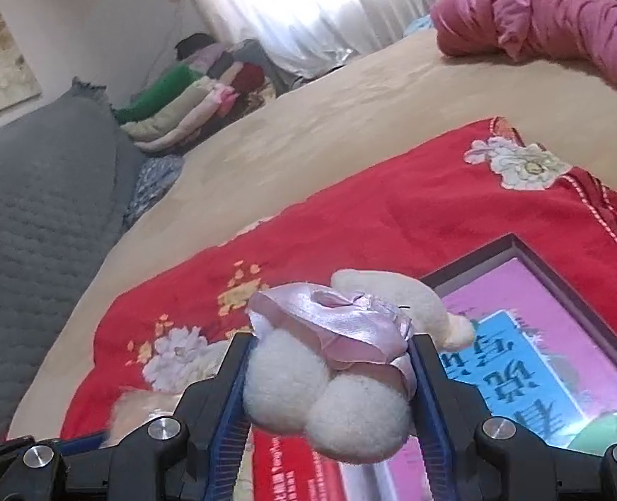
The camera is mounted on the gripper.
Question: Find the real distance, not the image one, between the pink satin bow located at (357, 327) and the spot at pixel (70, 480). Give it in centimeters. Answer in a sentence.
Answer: The segment joining the pink satin bow located at (357, 327) and the spot at pixel (70, 480) has a length of 7.8 centimeters.

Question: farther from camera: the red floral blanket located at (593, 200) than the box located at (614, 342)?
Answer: yes

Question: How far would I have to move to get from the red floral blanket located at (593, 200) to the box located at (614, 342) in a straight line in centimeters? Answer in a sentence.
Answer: The direct distance between the red floral blanket located at (593, 200) and the box located at (614, 342) works out to 22.3 centimeters.

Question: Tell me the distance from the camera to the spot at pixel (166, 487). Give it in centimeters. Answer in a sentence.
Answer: In this image, the depth of the spot at pixel (166, 487) is roughly 6.7 centimeters.

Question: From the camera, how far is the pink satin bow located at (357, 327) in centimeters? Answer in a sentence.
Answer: From the viewpoint of this photo, the pink satin bow located at (357, 327) is 11.1 centimeters away.

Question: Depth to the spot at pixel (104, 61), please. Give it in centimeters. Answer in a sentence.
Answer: The estimated depth of the spot at pixel (104, 61) from the camera is 249.8 centimeters.

